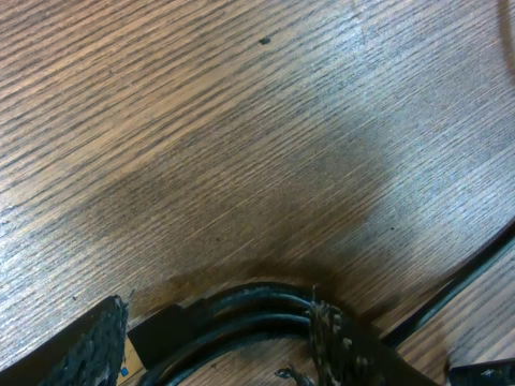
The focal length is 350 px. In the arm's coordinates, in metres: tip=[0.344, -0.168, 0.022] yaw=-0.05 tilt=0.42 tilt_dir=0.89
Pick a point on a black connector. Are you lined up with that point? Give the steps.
Black connector: pixel (161, 332)
Going straight down, the gripper lands at: (197, 273)
Error right in the image ≈ -0.014 m
Error up in the image ≈ -0.022 m
Image right, in the arm's axes = (cos(yaw), sin(yaw)) = (cos(-0.05), sin(-0.05)) = (0.999, -0.050)
Image up, in the arm's axes = (-sin(yaw), cos(yaw)) = (0.050, 0.999)
Move = error right * image right + error up * image up = -0.014 * (0.999, -0.050) + (-0.022) * (0.050, 0.999) = (-0.015, -0.021) m
Goal = tip + move = (0.344, -0.168) + (-0.015, -0.021) = (0.329, -0.189) m
Length of the move = sqrt((-0.015)^2 + (-0.021)^2) = 0.026 m
Lined up (within 0.02 m)? 0.026 >= 0.02, so no
